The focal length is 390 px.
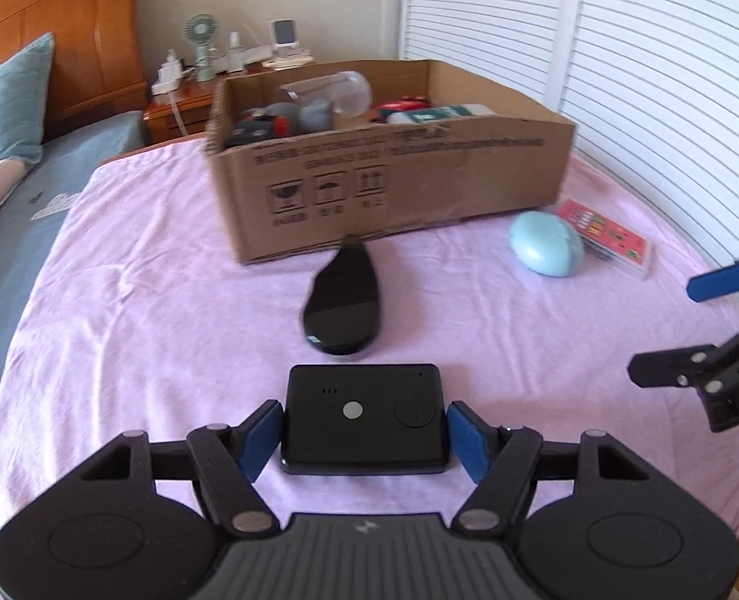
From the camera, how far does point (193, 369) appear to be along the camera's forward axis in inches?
6.87

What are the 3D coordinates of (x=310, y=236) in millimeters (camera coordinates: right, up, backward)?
(-35, 38, -228)

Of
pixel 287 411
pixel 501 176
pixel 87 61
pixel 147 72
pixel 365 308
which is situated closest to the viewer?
pixel 287 411

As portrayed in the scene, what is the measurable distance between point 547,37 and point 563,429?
29.65 inches

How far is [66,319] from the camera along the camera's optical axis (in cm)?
19.3

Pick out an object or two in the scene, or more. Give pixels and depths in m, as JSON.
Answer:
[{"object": "pink bedspread", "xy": [163, 306], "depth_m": 0.203}, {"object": "open brown cardboard box", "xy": [396, 176], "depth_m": 0.218}]

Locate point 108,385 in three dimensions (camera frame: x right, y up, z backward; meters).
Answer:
(-0.136, -0.043, -0.164)

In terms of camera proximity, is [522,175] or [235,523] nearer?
[235,523]

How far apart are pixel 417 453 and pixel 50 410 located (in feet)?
0.631

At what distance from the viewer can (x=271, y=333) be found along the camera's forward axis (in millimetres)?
192

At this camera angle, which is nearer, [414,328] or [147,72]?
[414,328]

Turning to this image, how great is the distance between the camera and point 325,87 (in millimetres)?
335

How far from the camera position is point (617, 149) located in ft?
1.620

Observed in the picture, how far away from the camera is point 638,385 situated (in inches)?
6.15

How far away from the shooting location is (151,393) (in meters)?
0.163

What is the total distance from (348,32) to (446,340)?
129.3cm

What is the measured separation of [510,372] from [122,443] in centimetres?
16.5

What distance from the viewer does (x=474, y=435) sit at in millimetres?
106
